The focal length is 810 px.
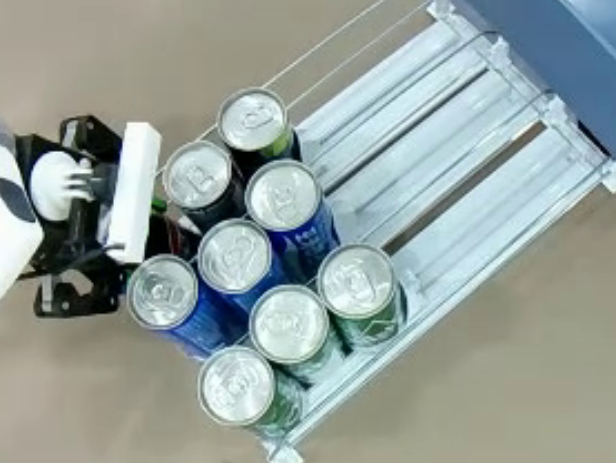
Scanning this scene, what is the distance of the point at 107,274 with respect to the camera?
0.541 meters

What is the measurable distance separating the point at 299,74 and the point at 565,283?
0.307 meters

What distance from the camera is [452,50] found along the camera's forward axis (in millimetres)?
709

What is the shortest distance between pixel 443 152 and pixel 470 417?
0.227 metres

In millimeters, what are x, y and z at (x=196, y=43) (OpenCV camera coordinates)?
(-111, -182, 762)

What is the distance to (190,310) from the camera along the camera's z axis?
1.733ft

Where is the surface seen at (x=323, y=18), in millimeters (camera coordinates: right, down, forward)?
(11, -203, 748)

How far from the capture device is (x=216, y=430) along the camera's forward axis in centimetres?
64.4

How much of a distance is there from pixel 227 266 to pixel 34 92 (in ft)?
1.219

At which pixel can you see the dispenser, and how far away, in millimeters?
(470,163), 672 millimeters

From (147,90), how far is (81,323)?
0.229 metres

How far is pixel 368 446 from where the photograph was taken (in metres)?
0.621

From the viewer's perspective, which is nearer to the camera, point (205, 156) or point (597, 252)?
point (205, 156)

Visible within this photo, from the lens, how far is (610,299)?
0.625 meters

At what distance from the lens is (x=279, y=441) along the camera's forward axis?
61.1cm

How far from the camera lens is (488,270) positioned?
0.641 m

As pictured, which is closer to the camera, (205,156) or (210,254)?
(210,254)

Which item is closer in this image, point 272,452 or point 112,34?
point 272,452
